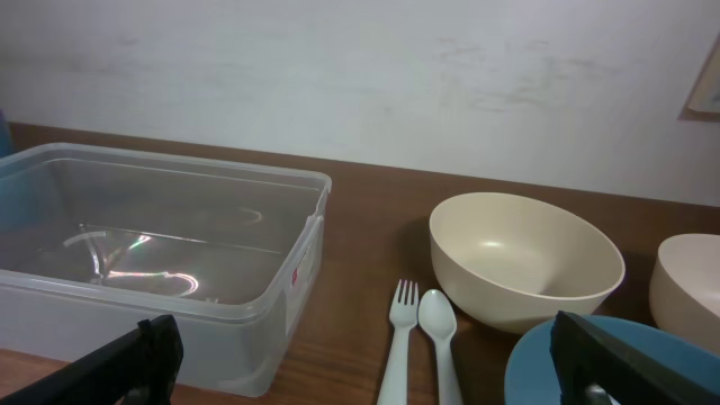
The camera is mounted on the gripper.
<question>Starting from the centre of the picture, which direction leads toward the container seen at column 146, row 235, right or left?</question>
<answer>left</answer>
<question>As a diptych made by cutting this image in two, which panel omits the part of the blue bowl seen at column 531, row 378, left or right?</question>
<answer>left</answer>
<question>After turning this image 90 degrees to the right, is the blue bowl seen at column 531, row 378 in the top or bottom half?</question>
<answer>bottom</answer>
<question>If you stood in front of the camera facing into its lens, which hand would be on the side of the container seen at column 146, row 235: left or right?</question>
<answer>right</answer>
